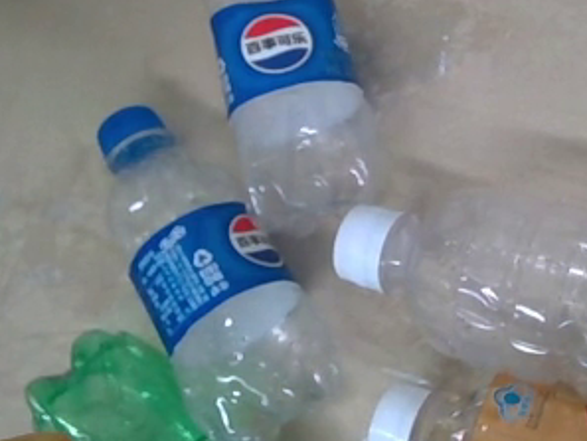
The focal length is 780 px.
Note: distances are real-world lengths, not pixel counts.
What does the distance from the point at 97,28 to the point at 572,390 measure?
0.301 metres

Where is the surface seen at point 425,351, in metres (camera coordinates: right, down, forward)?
(0.055, 0.053, 0.317)

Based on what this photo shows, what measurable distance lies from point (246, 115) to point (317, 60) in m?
0.035

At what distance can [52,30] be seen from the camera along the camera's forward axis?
1.423 feet

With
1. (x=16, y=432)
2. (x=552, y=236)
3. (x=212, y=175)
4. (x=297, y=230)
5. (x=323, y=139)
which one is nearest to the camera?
(x=552, y=236)

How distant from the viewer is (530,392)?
255 mm

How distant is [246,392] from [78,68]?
21.6 centimetres

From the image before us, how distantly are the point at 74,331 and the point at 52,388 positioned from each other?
0.252 ft

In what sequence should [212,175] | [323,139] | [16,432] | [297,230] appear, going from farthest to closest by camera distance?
[16,432] > [212,175] > [297,230] > [323,139]

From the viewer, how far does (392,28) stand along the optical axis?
336 mm

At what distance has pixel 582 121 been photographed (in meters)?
0.293

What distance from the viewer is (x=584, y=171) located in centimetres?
29.1

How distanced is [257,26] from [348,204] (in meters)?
0.078

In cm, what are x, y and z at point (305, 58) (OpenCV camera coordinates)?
(0.5, -6.2, 29.9)

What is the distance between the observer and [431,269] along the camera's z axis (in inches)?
10.40

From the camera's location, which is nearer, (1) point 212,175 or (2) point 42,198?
(1) point 212,175

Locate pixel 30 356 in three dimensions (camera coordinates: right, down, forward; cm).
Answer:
(-13.1, 6.9, 41.8)

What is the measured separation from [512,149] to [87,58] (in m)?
0.232

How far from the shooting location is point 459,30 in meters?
0.321

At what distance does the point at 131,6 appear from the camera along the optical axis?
40.9cm

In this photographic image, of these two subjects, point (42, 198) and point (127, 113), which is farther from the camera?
point (42, 198)

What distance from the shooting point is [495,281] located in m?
0.246

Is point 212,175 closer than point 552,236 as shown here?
No
